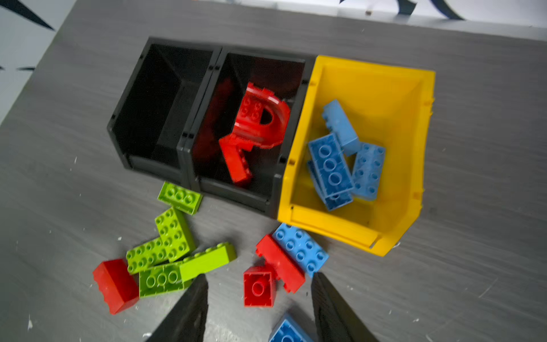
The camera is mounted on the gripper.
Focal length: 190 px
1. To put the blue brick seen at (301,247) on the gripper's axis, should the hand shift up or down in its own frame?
down
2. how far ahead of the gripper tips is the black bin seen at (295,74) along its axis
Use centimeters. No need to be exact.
21 centimeters
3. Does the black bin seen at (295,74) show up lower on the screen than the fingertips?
no
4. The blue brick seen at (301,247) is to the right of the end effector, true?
yes
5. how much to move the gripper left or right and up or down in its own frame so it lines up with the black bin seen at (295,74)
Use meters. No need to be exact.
right 0.05 meters / up 0.08 meters
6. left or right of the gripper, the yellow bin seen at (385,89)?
right
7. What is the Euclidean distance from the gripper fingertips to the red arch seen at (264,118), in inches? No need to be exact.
9 inches
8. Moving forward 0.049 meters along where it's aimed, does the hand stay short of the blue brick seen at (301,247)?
yes
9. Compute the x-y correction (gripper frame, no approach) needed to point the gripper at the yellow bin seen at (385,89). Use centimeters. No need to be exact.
right 14 centimeters / up 7 centimeters
